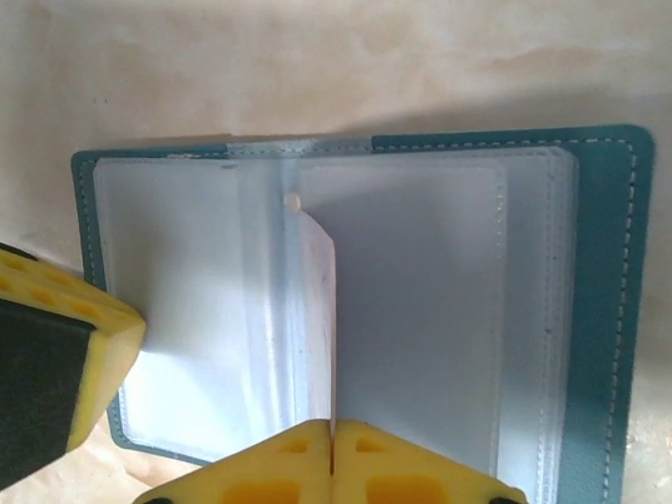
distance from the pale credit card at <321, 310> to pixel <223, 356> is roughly 0.035 m
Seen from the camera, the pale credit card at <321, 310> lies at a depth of 0.135 m.
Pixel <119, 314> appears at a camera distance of 0.143 m.
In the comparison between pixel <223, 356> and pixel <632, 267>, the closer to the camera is pixel <632, 267>.
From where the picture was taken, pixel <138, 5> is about 0.141 m away.
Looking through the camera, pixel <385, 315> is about 0.131 m away.
